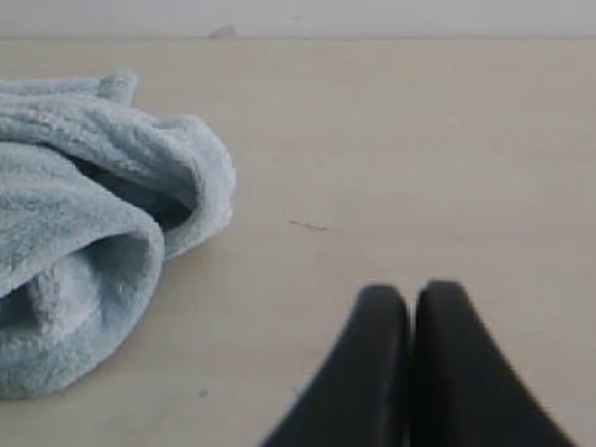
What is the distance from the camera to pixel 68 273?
0.408 meters

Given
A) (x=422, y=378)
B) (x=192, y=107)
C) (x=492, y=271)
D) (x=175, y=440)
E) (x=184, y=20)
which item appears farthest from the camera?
(x=184, y=20)

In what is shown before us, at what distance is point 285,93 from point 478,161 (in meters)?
0.152

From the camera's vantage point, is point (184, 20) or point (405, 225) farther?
point (184, 20)

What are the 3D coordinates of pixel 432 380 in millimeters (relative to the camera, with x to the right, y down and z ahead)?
(13, 15, 95)

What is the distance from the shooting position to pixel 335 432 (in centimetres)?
8.5

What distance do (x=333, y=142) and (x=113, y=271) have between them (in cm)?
18.2

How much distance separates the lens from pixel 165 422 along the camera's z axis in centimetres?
39.9

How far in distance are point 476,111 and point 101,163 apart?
254mm

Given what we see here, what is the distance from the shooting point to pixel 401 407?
0.301 ft

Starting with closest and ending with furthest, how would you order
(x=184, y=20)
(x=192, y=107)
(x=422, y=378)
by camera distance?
(x=422, y=378), (x=192, y=107), (x=184, y=20)

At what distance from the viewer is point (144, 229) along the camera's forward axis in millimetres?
406

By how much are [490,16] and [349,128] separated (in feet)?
0.527

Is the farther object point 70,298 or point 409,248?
point 409,248

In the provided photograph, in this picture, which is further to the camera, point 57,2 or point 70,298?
point 57,2

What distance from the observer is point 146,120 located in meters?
0.435

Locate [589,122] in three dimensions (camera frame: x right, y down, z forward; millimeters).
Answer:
(174, -59, 556)

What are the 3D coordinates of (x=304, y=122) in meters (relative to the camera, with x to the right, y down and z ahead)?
(0.004, -0.062, 0.588)

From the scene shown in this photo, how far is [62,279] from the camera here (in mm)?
405

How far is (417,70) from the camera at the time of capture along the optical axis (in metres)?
0.636

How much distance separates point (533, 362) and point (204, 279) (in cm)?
16.1

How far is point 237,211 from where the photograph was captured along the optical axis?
1.684ft
